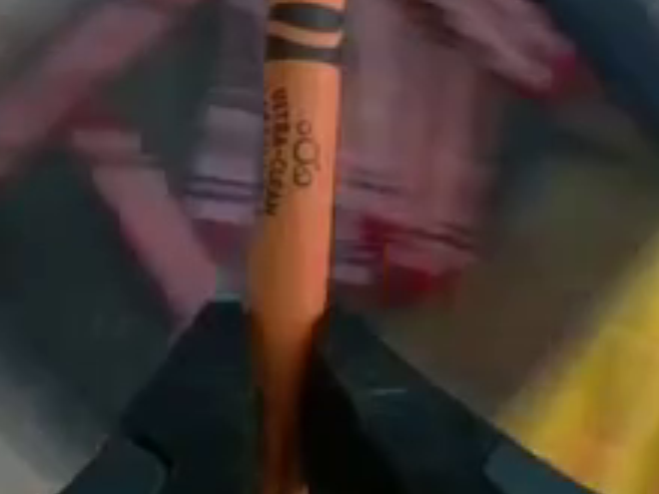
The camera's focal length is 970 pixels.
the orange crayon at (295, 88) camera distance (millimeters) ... 98
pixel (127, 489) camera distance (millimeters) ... 66
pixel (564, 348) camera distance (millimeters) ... 299
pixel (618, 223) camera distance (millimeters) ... 305
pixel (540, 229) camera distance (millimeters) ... 299
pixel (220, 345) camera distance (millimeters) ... 94
